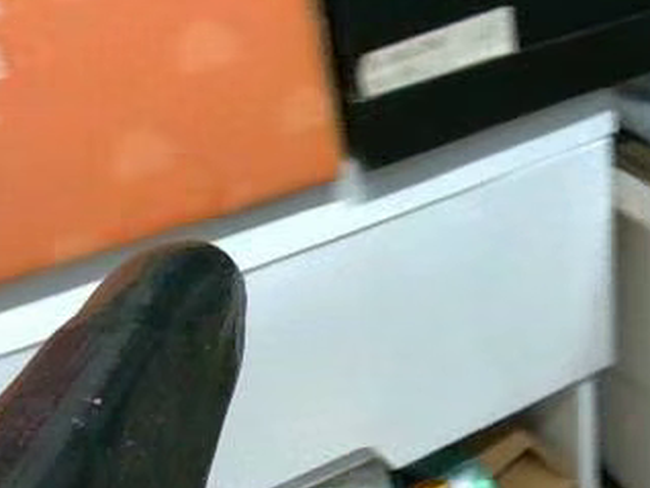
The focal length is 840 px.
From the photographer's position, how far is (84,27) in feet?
1.015

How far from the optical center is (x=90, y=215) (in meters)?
0.343

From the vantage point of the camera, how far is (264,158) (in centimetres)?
35.2

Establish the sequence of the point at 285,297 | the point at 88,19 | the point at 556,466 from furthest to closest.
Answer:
the point at 556,466, the point at 285,297, the point at 88,19

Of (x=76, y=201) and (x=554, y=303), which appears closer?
(x=76, y=201)

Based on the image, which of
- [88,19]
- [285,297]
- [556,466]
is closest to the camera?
[88,19]

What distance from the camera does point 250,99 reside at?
1.114 feet

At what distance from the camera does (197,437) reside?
87 mm

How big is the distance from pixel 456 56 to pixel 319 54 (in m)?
0.061

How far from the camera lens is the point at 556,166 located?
1.370 ft

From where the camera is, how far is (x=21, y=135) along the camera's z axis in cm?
32.0

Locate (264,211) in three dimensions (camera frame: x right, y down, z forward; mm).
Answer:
(-26, -14, 377)

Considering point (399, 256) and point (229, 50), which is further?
point (399, 256)

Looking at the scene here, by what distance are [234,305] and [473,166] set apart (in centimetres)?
31.4

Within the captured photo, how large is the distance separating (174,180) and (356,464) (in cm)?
19.8

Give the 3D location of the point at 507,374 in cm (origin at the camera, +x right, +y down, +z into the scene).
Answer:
(10.6, 7.7, 47.5)

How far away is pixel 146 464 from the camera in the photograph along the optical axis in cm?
7.4

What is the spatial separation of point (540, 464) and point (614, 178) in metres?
0.216

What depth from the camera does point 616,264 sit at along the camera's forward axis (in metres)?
0.466

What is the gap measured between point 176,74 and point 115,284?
25.3 centimetres

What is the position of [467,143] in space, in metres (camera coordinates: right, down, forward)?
(0.068, -0.047, 0.392)

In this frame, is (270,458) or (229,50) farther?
(270,458)

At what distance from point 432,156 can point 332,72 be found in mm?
72
